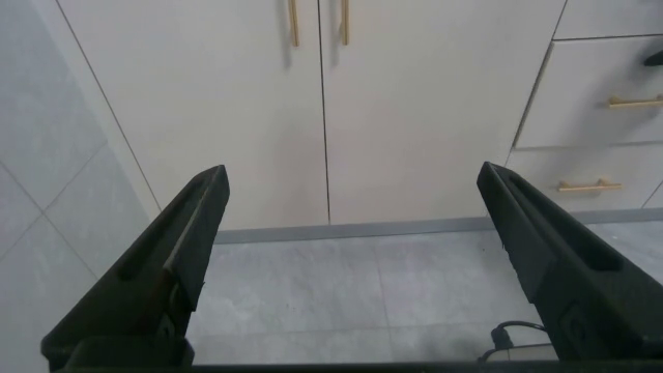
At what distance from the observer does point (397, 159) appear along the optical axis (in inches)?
29.74

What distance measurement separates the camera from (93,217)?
0.627 meters

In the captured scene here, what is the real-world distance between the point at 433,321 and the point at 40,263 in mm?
780

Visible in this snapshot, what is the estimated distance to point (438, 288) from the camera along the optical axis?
870mm

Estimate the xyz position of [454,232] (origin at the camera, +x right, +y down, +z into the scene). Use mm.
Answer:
(373, 125, 1000)

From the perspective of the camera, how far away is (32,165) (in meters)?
0.502

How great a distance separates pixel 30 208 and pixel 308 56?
495 mm

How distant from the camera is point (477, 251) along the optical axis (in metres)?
0.948

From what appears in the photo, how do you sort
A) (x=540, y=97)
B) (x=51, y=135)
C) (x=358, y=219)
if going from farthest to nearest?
(x=358, y=219) > (x=540, y=97) > (x=51, y=135)

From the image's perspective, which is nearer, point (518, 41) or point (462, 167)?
point (518, 41)

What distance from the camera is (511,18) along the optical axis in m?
0.564

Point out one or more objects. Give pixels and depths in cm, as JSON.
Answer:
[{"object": "cabinet doors", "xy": [310, 114], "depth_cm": 66.7}]

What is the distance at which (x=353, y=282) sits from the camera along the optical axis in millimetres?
891

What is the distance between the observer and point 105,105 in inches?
24.59

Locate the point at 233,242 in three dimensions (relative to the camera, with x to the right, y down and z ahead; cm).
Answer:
(-28.0, 15.3, 98.6)

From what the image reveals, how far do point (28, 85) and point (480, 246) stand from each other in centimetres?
104.9

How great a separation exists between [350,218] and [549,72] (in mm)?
532

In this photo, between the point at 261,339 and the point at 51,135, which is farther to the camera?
the point at 261,339
